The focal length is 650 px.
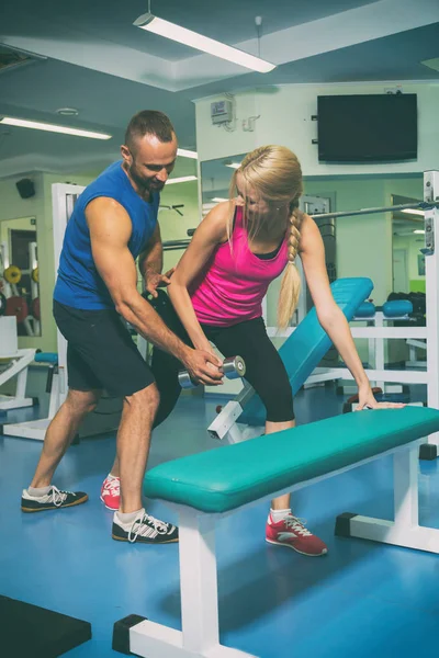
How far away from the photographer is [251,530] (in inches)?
93.0

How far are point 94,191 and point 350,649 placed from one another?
1.53 meters

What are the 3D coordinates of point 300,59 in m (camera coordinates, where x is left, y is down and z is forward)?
(-0.71, -2.36, 5.69)

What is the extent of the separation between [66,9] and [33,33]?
1.61 ft

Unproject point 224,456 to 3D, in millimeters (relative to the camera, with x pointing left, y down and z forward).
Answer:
(-12, 298, 1513)

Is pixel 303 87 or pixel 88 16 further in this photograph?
pixel 303 87

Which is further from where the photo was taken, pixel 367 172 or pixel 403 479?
pixel 367 172

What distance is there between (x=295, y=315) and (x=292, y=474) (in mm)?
4581

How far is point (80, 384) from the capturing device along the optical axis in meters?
2.51

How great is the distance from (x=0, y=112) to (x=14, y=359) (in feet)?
9.83

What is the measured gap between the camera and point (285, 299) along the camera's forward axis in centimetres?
213

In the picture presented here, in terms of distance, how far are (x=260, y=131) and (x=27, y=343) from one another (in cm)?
580

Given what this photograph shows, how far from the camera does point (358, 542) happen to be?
2.20m

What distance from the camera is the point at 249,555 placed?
6.95ft

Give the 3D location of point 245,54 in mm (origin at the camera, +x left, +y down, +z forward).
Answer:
(-208, -2220, 5234)

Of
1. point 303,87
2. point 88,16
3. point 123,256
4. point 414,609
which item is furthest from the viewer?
point 303,87

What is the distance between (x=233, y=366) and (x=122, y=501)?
65 centimetres

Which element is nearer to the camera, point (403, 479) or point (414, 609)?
point (414, 609)

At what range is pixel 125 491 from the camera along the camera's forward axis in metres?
2.22

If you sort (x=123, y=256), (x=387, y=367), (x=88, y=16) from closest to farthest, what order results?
(x=123, y=256), (x=88, y=16), (x=387, y=367)

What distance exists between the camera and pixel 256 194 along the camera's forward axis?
6.27ft

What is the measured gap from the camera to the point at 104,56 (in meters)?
5.89

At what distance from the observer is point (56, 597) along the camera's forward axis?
72.6 inches
